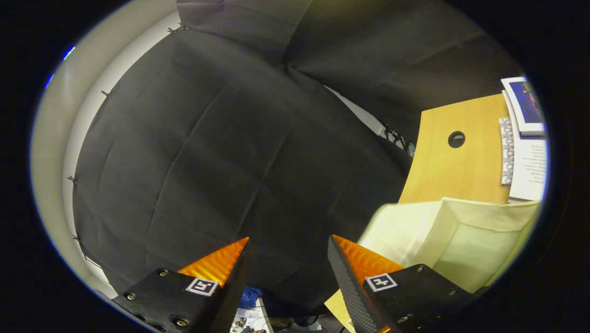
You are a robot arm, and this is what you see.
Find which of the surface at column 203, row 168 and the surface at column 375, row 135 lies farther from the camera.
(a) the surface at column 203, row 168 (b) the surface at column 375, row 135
b

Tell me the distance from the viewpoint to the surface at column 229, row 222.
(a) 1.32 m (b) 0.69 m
b

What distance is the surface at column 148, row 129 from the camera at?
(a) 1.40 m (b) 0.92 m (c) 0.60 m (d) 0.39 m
c

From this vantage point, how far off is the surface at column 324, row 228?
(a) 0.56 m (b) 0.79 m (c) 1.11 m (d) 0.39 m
b

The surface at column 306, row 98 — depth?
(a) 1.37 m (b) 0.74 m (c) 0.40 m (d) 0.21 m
b

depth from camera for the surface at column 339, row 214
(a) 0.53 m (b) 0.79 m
b

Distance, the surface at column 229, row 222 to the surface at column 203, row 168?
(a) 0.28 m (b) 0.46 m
a

